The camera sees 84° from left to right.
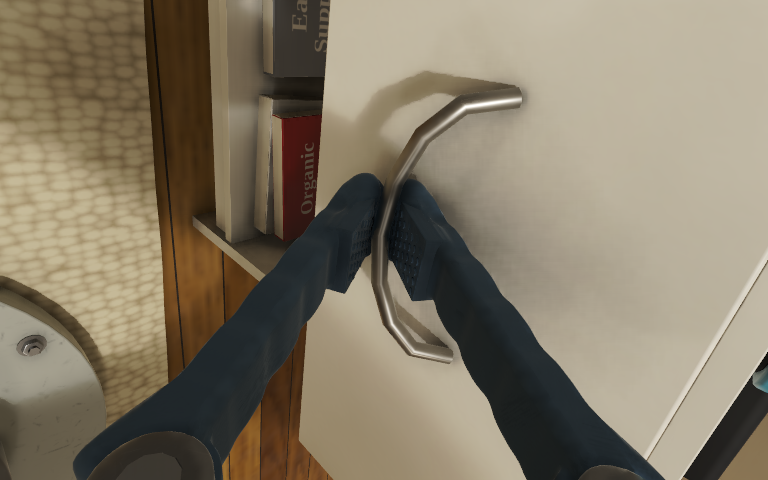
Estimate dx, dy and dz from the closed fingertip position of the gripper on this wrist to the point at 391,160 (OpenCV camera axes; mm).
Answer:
(4, -23, 11)

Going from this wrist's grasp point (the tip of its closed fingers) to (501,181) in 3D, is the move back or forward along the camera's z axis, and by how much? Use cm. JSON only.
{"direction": "back", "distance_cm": 2.4}

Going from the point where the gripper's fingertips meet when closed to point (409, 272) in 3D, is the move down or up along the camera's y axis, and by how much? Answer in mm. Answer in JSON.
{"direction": "down", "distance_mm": 23}

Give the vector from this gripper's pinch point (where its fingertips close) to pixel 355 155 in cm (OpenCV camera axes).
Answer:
(-1.3, -2.8, 2.6)

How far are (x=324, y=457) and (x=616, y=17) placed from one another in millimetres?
292

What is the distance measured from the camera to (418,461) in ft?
0.730

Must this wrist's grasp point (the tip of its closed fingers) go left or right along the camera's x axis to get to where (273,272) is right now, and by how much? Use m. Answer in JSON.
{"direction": "left", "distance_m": 0.029}

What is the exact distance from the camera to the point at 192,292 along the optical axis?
638 millimetres

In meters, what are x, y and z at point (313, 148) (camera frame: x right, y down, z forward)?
(-0.082, -0.106, 0.501)

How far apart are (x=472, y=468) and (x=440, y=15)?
190mm

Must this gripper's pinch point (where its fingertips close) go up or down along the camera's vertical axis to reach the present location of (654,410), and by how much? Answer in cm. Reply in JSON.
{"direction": "down", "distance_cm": 6.5}

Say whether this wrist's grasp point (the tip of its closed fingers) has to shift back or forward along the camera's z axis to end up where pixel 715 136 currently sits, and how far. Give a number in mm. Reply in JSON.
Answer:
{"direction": "back", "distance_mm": 68}

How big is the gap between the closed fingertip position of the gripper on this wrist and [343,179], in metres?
0.044

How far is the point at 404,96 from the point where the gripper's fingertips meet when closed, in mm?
47

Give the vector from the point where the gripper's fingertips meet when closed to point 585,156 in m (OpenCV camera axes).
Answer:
(0.062, -0.013, -0.045)

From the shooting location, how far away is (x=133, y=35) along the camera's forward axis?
0.450 m

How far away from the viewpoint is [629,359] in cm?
13.6

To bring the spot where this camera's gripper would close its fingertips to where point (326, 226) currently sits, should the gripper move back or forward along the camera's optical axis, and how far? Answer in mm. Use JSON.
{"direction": "back", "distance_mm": 40}

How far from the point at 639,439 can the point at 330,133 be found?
0.574 ft

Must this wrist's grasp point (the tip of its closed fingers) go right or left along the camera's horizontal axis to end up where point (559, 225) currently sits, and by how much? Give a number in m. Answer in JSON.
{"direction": "right", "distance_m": 0.058}
